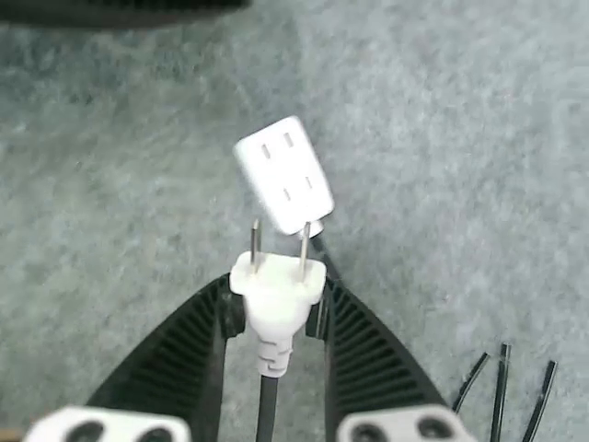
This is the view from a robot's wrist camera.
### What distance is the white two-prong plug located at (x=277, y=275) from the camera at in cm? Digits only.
12.0

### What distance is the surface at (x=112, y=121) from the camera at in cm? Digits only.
18.5

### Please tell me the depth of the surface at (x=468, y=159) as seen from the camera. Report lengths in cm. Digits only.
24.3

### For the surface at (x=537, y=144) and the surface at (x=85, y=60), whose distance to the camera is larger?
surface at (x=537, y=144)

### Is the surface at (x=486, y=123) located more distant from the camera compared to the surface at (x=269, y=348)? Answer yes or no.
yes

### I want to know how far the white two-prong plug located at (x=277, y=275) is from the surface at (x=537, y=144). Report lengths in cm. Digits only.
21.5

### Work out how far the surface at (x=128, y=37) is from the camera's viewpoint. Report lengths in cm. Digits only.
18.5

